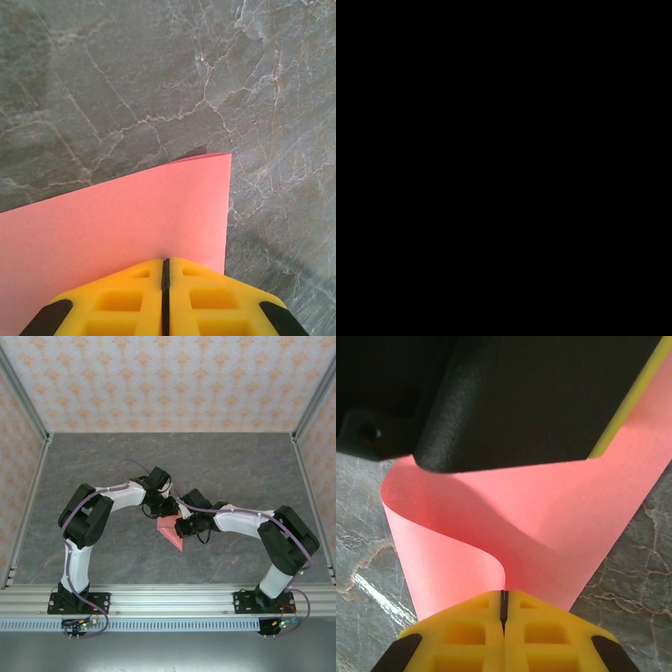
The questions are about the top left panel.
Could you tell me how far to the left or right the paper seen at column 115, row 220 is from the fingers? 1.3 cm to the left, approximately.
